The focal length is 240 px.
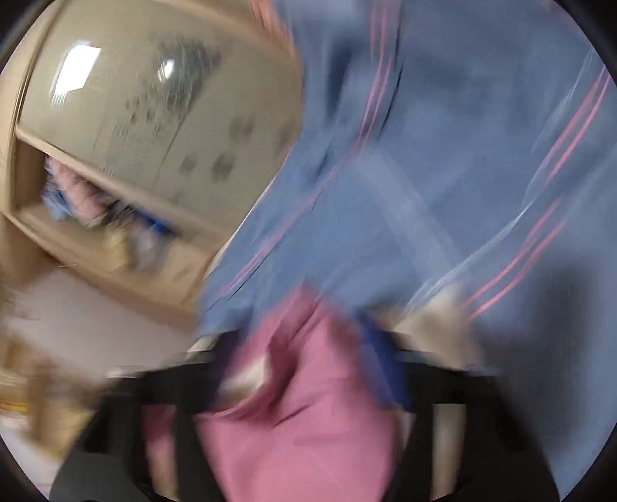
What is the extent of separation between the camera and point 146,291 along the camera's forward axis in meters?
1.178

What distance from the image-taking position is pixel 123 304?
6.047 feet

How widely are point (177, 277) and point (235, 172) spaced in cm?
69.0

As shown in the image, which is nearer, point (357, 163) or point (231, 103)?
point (357, 163)

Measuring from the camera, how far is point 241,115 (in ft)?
2.462

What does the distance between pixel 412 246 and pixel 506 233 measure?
0.105m

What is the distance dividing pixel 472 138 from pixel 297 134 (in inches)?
29.00

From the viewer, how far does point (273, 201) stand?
564mm

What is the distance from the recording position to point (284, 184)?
55.9 centimetres

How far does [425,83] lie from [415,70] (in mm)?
25

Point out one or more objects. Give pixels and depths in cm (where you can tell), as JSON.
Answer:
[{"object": "blue sheet", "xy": [444, 174], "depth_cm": 24.1}, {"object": "pink garment", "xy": [309, 417]}]

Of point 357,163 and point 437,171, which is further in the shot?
point 357,163

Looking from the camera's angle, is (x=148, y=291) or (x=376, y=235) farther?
(x=148, y=291)

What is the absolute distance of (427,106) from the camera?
0.862ft

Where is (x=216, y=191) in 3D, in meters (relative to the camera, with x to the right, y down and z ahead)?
(-0.366, -0.248, 0.905)

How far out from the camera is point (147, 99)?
60.6 centimetres

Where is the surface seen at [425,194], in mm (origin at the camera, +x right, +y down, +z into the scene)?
(144, -70, 253)

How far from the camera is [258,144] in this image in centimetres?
83.4
